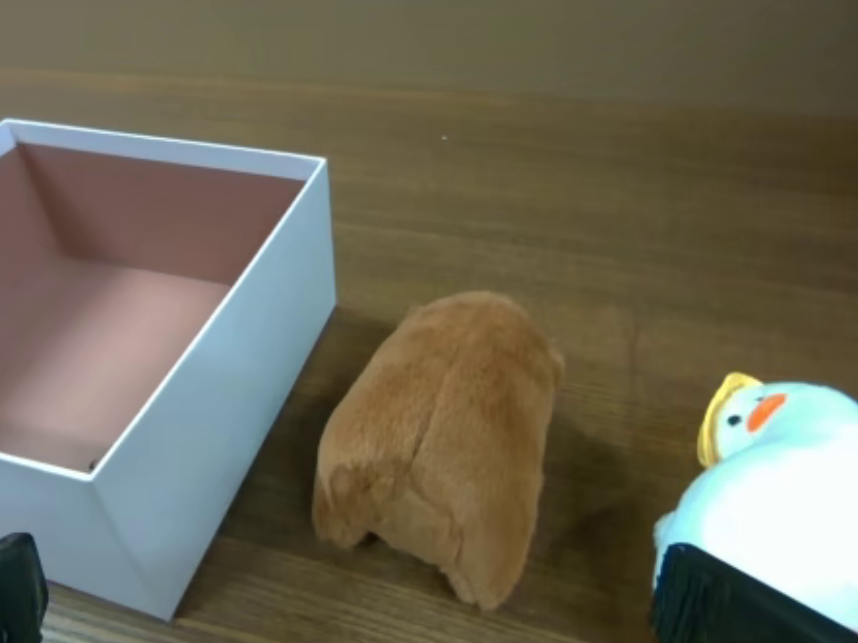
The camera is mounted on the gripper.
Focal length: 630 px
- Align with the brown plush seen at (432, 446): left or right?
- Right
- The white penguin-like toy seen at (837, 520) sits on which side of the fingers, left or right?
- Right
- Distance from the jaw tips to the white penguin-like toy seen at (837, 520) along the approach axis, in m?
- Around 0.063 m
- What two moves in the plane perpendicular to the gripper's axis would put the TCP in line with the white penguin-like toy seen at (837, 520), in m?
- 0.130 m right, 0.045 m down
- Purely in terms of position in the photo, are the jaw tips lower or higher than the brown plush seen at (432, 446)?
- Lower
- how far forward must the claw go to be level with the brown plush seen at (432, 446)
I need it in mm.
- Around 92 mm
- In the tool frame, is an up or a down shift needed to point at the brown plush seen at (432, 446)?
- Down
